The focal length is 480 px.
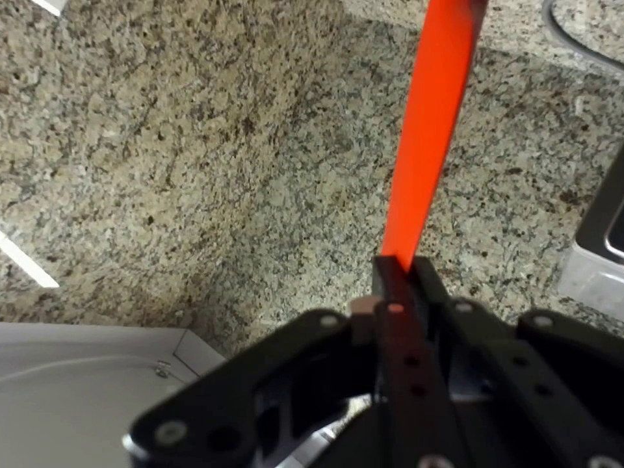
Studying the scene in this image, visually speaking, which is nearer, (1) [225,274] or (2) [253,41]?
(2) [253,41]

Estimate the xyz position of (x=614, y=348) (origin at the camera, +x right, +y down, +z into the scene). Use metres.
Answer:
(0.070, 0.026, 0.110)

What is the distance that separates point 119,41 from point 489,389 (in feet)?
1.731

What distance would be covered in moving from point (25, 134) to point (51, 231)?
11.2 cm

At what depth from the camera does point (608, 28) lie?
0.501 meters

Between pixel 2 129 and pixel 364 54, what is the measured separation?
50.4 centimetres

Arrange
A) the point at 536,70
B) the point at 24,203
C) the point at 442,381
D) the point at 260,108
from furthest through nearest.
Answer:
the point at 260,108 → the point at 536,70 → the point at 24,203 → the point at 442,381

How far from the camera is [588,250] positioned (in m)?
0.236

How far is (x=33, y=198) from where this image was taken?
0.500 m

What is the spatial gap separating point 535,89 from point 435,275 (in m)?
0.564

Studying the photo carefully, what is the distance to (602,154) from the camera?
56.5 cm

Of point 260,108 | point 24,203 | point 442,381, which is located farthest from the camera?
point 260,108

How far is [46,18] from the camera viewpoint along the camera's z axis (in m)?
0.442

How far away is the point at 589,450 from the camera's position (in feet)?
0.236

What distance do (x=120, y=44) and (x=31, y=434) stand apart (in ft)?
1.297

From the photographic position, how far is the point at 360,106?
72.1 centimetres

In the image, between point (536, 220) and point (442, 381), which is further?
point (536, 220)

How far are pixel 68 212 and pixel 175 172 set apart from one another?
147 millimetres

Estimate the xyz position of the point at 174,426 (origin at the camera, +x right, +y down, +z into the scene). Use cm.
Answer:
(-2.5, 3.4, 8.6)

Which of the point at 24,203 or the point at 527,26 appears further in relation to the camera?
the point at 527,26

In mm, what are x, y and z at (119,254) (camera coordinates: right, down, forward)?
(-248, 26, 614)

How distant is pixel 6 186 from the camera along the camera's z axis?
18.66 inches

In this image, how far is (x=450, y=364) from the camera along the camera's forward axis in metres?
0.123
